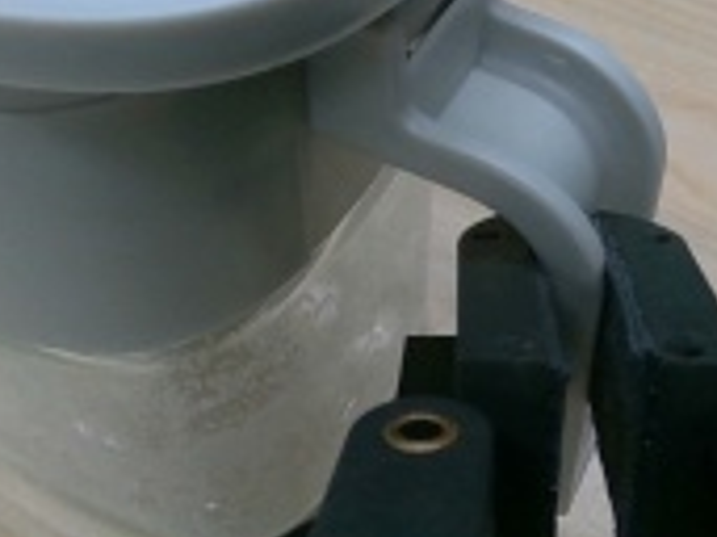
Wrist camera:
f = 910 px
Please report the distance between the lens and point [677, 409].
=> roughly 75 millimetres
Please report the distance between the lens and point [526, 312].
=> roughly 86 millimetres
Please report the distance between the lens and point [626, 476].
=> roughly 80 millimetres
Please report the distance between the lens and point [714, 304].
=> roughly 82 millimetres
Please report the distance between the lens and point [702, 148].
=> roughly 209 millimetres
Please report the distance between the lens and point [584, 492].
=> roughly 161 millimetres
